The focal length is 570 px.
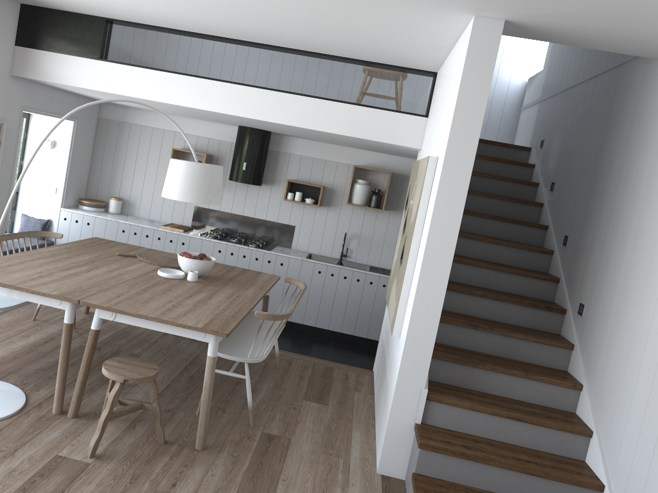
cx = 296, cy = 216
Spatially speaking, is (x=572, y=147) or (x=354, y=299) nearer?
(x=572, y=147)

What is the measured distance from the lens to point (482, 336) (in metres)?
3.98

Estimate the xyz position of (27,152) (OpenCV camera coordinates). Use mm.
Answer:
(-3331, -788, 7027)

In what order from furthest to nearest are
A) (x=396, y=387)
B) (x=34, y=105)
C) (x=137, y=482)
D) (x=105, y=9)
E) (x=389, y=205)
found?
(x=389, y=205) → (x=34, y=105) → (x=105, y=9) → (x=396, y=387) → (x=137, y=482)

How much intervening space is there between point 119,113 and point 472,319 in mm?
5332

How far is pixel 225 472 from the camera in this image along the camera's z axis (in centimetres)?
325

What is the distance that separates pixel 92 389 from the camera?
3.97 metres

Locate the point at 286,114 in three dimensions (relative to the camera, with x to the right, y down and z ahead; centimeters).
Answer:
(-9, -94, 526)

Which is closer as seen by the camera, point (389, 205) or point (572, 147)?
point (572, 147)

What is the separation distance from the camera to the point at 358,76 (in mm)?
5227

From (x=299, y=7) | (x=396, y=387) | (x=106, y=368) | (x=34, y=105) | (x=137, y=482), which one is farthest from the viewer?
(x=34, y=105)

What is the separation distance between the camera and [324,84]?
5.27 meters

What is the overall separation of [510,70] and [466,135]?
3.97 metres

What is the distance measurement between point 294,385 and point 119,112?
4520 mm

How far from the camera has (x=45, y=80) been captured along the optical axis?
553 centimetres

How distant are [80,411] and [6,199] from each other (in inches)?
124

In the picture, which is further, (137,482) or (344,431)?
(344,431)

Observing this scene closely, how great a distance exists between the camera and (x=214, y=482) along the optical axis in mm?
3126

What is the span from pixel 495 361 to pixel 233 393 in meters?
1.93

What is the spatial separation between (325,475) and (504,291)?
2055 mm

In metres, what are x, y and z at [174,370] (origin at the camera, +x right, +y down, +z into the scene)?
(-0.97, 1.24, 4.56)

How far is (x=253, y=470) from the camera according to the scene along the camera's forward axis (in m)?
3.32

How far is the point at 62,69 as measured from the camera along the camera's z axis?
5502 millimetres
